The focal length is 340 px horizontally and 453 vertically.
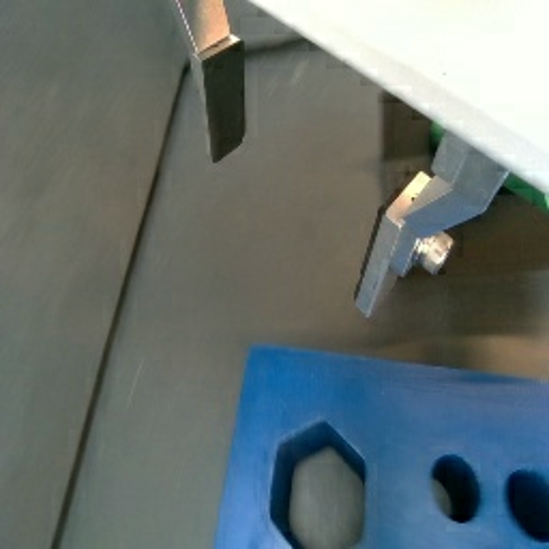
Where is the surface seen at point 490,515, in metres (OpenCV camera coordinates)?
(0.085, 0.069, 0.127)

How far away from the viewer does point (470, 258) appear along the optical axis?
0.21 metres

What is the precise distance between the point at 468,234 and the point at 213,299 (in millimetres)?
175

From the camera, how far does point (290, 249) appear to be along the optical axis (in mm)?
258

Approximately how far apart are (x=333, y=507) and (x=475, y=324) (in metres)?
0.12

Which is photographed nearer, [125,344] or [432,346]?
[432,346]

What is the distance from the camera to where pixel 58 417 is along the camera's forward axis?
8.71 inches

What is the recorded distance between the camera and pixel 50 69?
0.918ft

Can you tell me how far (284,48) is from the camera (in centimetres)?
36.5

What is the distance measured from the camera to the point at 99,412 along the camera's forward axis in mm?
238

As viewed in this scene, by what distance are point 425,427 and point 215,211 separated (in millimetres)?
206

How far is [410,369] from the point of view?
155mm

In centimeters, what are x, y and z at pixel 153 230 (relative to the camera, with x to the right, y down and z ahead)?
(-10.2, -3.1, 29.7)

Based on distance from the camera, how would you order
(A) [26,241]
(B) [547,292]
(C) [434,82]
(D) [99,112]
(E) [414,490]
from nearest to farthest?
(C) [434,82]
(E) [414,490]
(B) [547,292]
(A) [26,241]
(D) [99,112]

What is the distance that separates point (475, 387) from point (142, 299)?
0.23 m

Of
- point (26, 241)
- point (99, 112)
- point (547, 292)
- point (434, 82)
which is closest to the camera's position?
point (434, 82)

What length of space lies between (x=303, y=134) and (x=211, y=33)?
17.4 cm

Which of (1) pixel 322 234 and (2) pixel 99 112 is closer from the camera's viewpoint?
(1) pixel 322 234

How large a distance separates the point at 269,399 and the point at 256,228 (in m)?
0.13

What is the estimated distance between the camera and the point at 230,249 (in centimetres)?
27.0

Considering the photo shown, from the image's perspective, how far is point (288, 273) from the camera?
25.0cm

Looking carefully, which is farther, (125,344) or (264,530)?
(125,344)

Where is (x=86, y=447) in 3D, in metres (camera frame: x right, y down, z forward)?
(-0.125, 0.088, 0.229)
